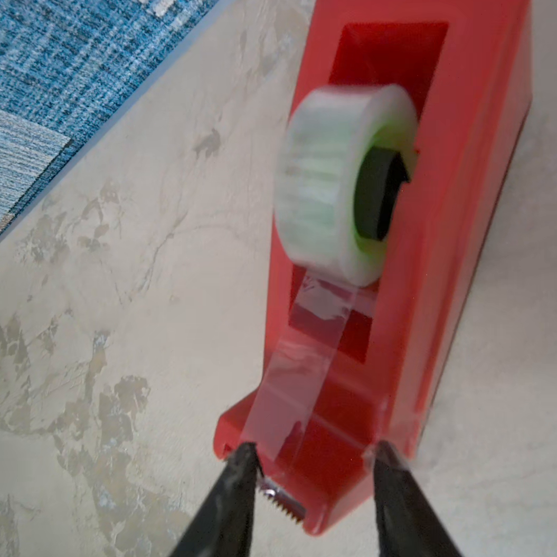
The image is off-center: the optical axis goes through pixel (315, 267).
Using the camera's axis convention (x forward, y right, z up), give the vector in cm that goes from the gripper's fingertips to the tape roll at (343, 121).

[-0.9, 0.6, 8.3]

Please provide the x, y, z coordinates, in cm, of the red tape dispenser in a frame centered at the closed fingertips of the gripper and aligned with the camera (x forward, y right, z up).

[-0.5, 1.5, 6.3]

